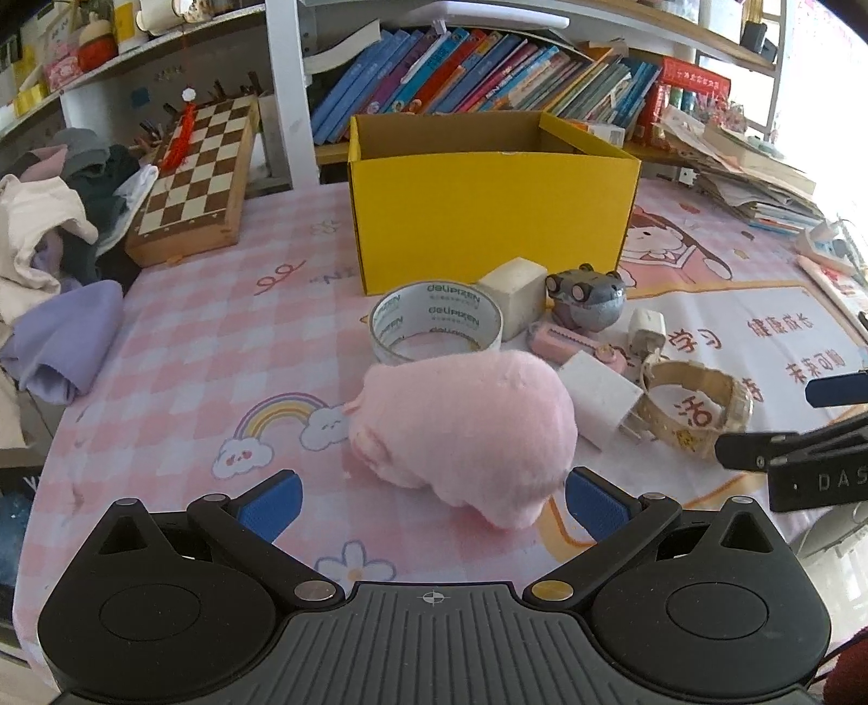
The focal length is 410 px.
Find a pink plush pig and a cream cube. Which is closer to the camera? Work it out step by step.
Pink plush pig: pixel (467, 429), depth: about 16.4 cm
Cream cube: pixel (516, 296), depth: about 27.0 cm
Compare the depths: 16.4 < 27.0
Answer: pink plush pig
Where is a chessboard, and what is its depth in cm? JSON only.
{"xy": [196, 174], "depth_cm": 39.7}
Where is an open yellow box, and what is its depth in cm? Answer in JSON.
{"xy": [489, 217], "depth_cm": 29.5}
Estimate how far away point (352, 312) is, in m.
0.32
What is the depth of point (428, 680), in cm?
4.2
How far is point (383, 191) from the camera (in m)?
0.27
